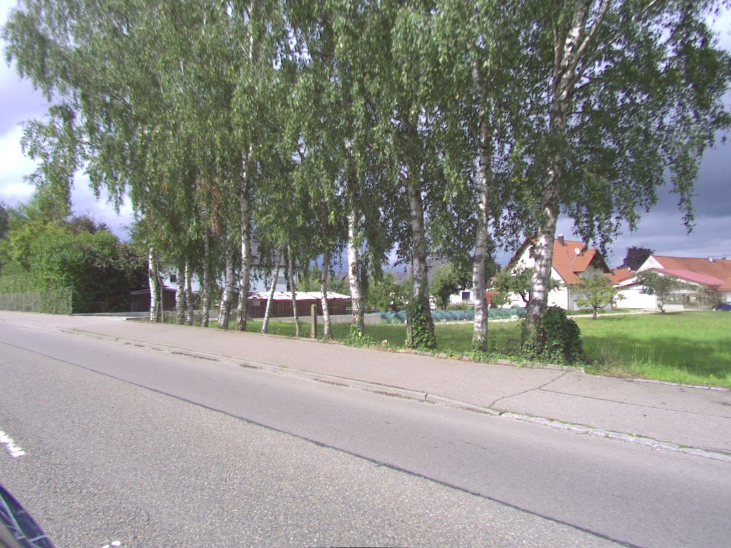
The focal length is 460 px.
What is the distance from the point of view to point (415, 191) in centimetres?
917

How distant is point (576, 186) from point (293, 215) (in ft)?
19.8

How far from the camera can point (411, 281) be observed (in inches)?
366

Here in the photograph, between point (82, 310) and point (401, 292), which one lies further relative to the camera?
point (401, 292)

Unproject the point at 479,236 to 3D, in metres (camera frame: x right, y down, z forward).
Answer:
(2.15, -0.68, 8.58)

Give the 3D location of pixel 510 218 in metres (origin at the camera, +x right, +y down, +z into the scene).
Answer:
(3.19, -1.18, 10.03)

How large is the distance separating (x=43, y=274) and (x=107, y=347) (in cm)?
1866

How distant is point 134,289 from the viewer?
25.4 meters

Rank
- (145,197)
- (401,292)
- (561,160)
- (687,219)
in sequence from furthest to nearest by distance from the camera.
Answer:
(401,292), (145,197), (687,219), (561,160)

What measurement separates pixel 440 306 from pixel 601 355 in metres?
50.5

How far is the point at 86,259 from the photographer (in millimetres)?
23328

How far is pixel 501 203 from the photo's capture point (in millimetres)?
8138

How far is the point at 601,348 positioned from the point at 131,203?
1462cm

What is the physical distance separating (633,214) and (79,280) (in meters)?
25.1

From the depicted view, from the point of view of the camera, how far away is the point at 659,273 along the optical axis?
47.0 meters

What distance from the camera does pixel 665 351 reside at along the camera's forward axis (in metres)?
17.6

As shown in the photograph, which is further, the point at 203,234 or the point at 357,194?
the point at 203,234

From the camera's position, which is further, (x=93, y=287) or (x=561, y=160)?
(x=93, y=287)

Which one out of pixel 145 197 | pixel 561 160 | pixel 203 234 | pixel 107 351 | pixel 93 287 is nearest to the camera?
pixel 561 160

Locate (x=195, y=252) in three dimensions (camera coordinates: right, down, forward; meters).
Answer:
(-5.66, -0.70, 15.11)

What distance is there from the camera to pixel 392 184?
939 cm

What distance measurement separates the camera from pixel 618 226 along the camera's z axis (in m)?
8.23

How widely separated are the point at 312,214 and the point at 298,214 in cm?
41
